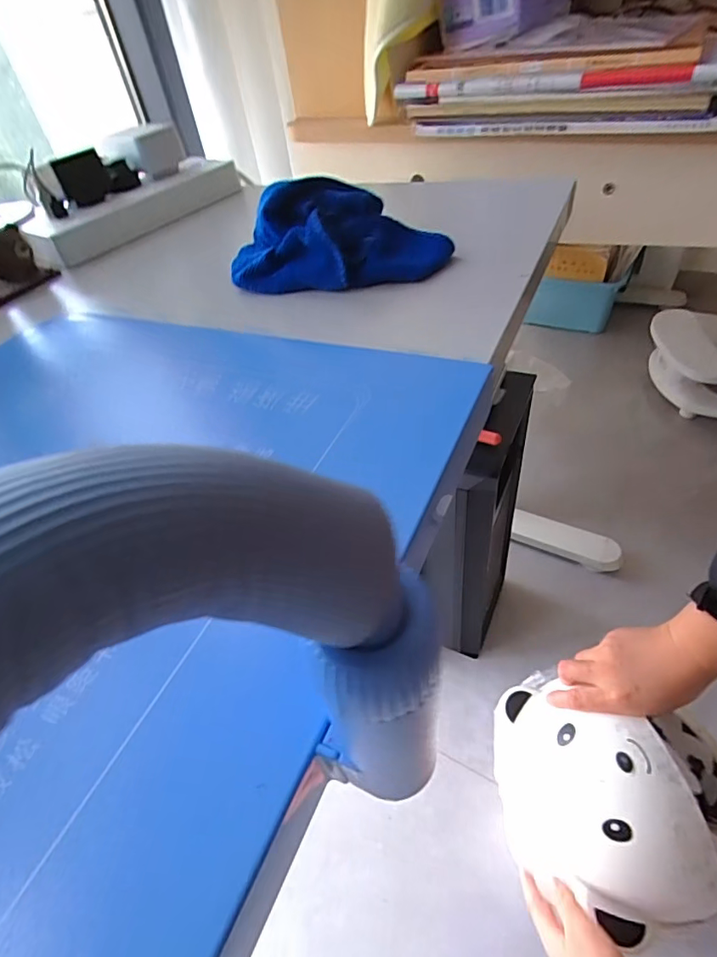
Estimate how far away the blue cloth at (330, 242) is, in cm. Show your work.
Endpoints: (233, 258), (455, 248)
True size ≈ 14.8 cm
Apparent size = √((455 - 233)² + (258 - 248)²) = 222 px
Focal length ≈ 490 px
Depth = focal length × true size / apparent size = 490 × 14.8 / 222 = 32.7 cm
